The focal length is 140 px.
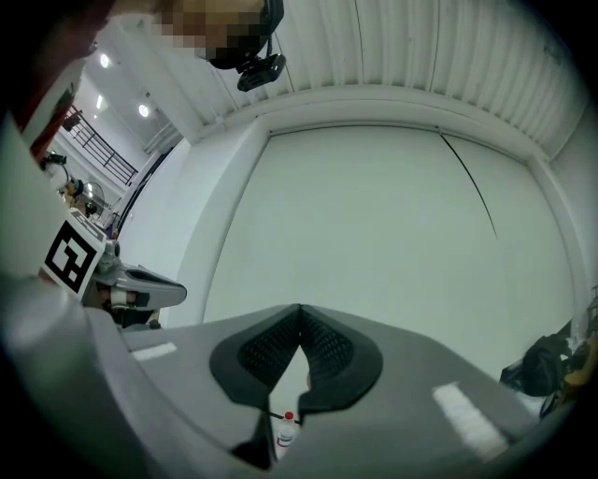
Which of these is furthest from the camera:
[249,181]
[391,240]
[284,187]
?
[249,181]

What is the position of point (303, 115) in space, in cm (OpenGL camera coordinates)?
(2.3, 112.2, -106.5)

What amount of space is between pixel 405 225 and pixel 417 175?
39.1 centimetres

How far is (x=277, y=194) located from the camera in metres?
0.86

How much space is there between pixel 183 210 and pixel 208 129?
1317mm

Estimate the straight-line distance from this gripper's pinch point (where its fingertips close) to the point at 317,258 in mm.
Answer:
533

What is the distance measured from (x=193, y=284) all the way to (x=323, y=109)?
1.63 meters

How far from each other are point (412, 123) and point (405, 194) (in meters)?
0.91

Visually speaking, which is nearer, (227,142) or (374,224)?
(374,224)

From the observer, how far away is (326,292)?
56.1cm

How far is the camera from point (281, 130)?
1.20m

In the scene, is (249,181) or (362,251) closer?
(362,251)

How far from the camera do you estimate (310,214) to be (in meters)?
0.73

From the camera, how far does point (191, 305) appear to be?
60.1cm

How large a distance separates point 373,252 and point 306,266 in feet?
0.99

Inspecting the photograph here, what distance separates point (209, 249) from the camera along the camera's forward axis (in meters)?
0.74

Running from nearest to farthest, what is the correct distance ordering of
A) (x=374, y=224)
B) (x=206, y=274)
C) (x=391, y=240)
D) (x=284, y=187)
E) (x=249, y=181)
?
(x=391, y=240)
(x=374, y=224)
(x=206, y=274)
(x=284, y=187)
(x=249, y=181)

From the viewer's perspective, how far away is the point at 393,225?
0.60 metres

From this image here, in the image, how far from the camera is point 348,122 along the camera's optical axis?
1017 mm

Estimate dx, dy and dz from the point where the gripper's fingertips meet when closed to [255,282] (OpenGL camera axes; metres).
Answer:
(-0.217, -0.173, -0.553)

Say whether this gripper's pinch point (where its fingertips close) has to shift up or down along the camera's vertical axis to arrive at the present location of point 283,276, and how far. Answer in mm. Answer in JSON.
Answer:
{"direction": "down", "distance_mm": 133}

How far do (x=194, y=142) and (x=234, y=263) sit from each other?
1.97m

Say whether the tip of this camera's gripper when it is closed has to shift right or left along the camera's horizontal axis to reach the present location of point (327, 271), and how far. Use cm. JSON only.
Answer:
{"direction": "right", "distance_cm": 12.4}

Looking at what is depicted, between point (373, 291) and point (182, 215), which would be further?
point (182, 215)

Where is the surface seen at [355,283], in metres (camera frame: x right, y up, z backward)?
(0.228, -0.197, -0.545)

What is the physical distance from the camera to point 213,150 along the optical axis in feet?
3.58

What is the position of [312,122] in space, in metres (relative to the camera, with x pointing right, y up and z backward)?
(0.112, 1.079, -1.107)
